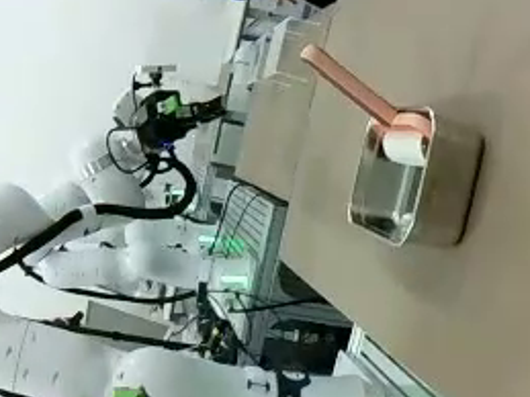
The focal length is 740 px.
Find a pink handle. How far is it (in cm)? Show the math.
Location: (367, 101)
Edge pixels: (303, 48), (392, 120)
Apparent size = √((392 - 303)² + (120 - 48)²) = 114 px
Actual size ≈ 10.8 cm
Distance from the camera = focal length · actual size / apparent size = 740 · 10.8 / 114 = 70.1 cm
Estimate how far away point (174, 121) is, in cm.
129.1
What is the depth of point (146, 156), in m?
1.304
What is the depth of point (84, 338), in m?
1.039
